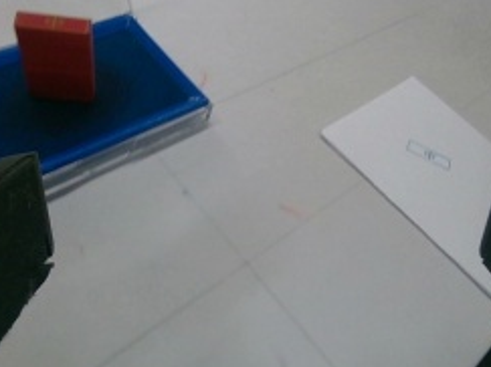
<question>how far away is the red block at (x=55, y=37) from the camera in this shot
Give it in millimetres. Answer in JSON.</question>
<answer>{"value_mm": 196}</answer>
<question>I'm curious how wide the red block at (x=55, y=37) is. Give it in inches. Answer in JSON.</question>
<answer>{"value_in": 1.3}</answer>
